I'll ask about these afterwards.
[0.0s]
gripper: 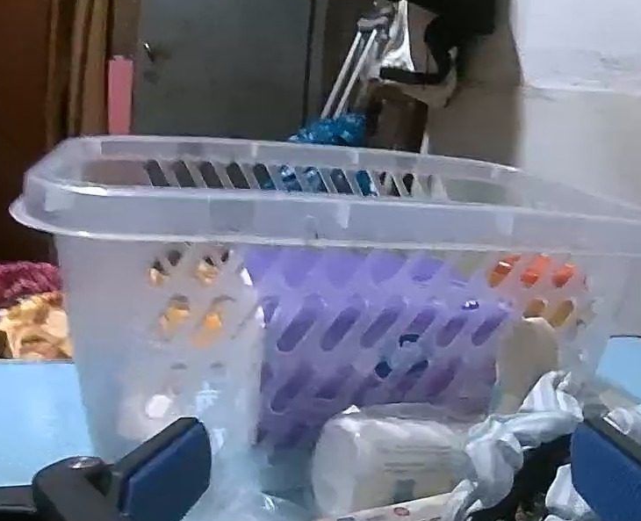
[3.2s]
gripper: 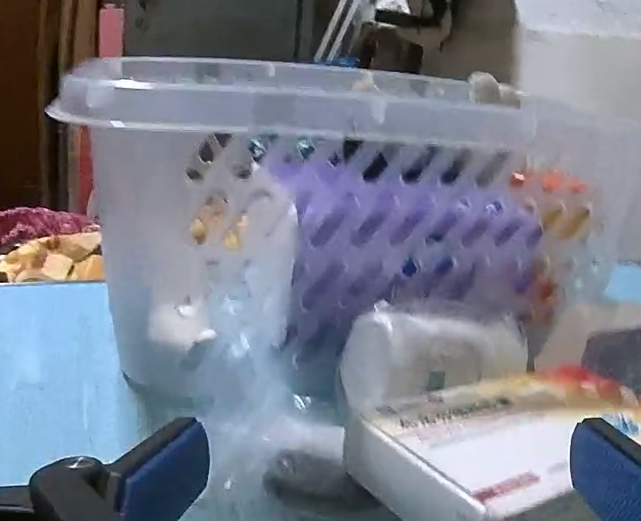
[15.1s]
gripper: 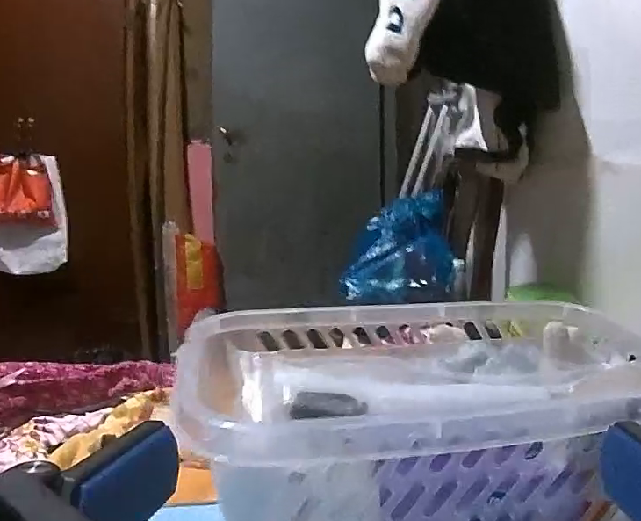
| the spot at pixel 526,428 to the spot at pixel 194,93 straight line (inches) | 104.0 |
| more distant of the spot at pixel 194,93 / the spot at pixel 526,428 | spot at pixel 194,93 |
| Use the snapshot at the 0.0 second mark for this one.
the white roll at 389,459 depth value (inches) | 9.0 |
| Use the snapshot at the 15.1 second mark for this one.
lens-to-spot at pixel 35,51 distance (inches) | 86.3 |
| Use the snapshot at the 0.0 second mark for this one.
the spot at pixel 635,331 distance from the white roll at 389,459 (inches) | 36.7 |
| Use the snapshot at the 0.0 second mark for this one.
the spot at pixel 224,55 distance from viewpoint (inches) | 103.4 |
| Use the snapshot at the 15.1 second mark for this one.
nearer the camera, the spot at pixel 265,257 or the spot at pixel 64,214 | spot at pixel 64,214 |
